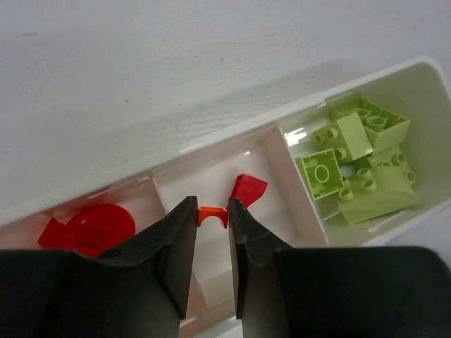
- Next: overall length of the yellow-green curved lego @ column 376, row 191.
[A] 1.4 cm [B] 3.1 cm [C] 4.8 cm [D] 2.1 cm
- [C] 4.8 cm
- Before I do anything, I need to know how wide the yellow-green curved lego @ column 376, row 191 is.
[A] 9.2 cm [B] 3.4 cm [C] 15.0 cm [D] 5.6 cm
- [B] 3.4 cm
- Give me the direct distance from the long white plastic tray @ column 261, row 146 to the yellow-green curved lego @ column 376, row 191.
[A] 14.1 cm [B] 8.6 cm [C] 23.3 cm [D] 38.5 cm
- [B] 8.6 cm
